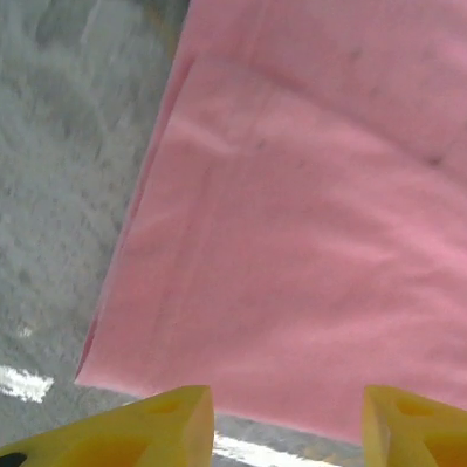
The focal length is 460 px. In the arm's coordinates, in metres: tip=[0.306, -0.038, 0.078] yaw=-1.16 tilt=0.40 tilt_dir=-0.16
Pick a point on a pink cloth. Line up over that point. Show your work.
Pink cloth: pixel (393, 190)
Where the gripper would land: (243, 318)
Gap right in the image ≈ 0.055 m
Gap up in the image ≈ 0.044 m
Image right, in the arm's axes = (cos(yaw), sin(yaw)) = (cos(-1.16), sin(-1.16)) = (0.399, -0.917)
Image up, in the arm's axes = (-sin(yaw), cos(yaw)) = (0.917, 0.399)
Move = gap right × image right + gap up × image up = 0.055 × (0.399, -0.917) + 0.044 × (0.917, 0.399) = (0.062, -0.033) m
Goal = tip + move = (0.306, -0.038) + (0.062, -0.033) = (0.368, -0.071) m
Length of the move = √(0.062² + (-0.033)²) = 0.070 m
Lined up to begin with (within 0.02 m)? 0.070 ≥ 0.02, so no
